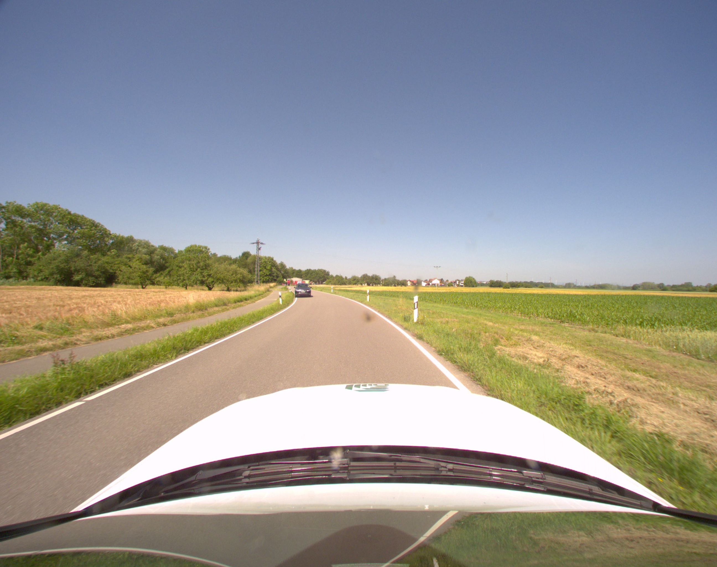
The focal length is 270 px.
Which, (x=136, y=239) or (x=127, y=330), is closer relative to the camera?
(x=127, y=330)

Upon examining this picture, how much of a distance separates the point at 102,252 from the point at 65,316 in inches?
3000

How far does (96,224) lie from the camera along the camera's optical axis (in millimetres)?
63839

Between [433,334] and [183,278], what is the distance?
49354mm

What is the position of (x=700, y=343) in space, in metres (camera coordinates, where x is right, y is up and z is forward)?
(10.60, -1.90, 8.44)

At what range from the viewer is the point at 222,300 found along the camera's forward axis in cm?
2085

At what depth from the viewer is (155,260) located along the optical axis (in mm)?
73495

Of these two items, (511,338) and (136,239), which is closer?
(511,338)

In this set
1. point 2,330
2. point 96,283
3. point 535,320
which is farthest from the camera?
point 96,283

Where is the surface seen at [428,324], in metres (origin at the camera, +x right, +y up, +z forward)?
(2.28, -1.48, 9.41)

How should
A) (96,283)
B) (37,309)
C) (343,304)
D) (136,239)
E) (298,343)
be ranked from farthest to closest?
(136,239)
(96,283)
(343,304)
(37,309)
(298,343)

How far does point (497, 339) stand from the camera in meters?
8.98

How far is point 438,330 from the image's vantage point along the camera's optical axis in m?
8.07

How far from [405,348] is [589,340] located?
8.66 metres

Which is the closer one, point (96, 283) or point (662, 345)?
point (662, 345)

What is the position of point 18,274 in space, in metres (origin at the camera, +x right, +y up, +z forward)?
(-65.82, 1.40, 51.15)

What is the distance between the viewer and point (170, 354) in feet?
20.5

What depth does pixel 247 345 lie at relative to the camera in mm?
7014

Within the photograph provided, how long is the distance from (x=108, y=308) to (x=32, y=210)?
237 ft

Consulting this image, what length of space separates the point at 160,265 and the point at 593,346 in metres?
91.5

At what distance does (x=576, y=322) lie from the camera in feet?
48.5

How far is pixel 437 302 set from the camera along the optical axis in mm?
31966

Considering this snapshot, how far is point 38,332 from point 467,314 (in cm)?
2008
